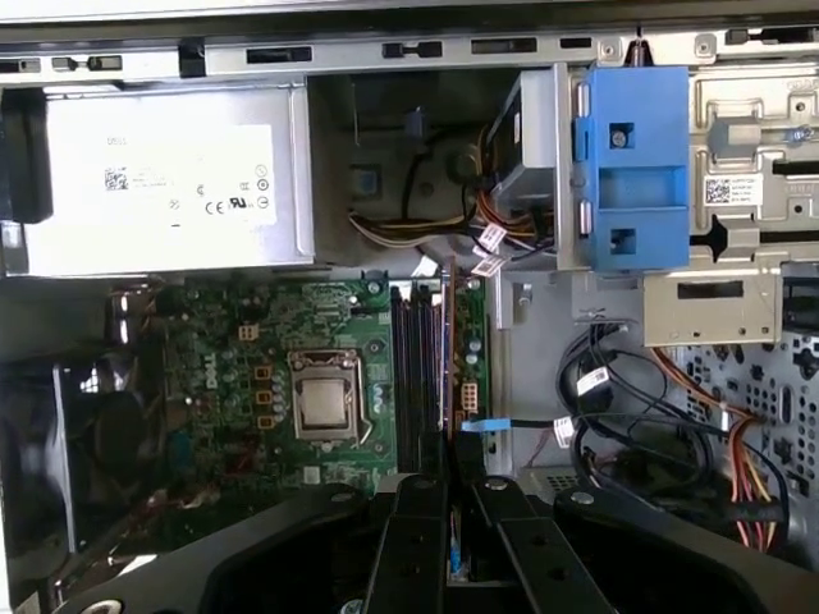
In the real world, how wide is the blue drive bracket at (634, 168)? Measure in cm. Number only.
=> 4.6
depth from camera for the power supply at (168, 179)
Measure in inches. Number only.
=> 8.7
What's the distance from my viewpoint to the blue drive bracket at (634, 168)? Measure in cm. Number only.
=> 20.7
